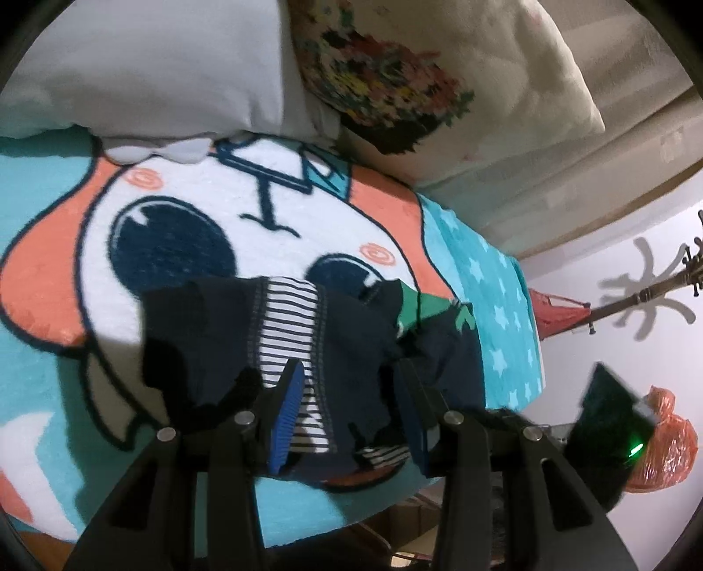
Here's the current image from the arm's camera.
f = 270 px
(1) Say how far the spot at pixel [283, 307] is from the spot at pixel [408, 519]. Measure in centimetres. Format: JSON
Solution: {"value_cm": 114.2}
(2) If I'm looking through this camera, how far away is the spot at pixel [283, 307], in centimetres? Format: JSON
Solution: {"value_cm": 17.6}
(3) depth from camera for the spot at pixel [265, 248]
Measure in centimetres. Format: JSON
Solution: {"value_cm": 21.2}
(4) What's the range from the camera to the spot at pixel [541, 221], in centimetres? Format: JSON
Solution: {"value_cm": 53.1}
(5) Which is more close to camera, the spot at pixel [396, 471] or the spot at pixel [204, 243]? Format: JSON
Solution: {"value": "spot at pixel [204, 243]"}
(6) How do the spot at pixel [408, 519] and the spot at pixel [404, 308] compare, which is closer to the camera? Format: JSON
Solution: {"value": "spot at pixel [404, 308]"}
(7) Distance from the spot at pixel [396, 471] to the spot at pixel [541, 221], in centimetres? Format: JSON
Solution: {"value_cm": 64.3}
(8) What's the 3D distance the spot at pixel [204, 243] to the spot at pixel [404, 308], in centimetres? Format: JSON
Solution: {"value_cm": 19.0}
